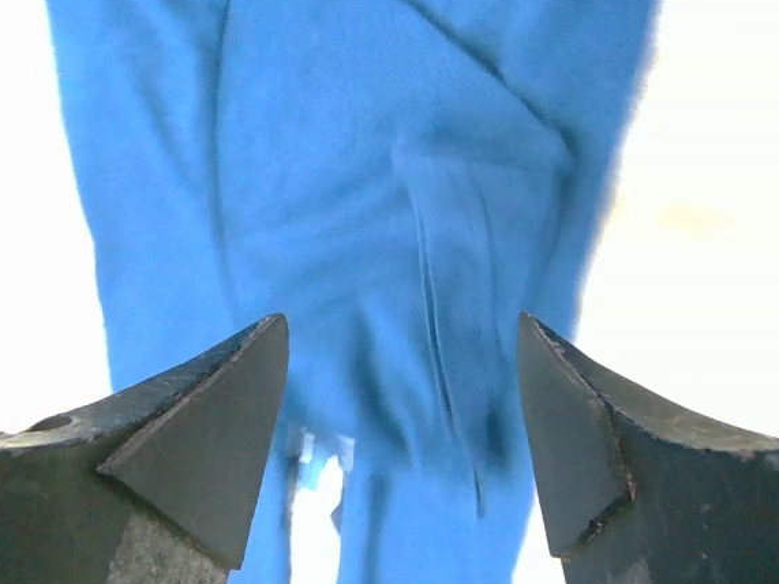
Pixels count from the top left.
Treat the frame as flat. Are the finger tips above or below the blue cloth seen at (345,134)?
Below.
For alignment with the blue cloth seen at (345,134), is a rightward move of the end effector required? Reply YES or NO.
NO.
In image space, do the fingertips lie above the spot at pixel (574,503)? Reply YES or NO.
YES.
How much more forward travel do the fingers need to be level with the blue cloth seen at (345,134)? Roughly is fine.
About 10 cm.
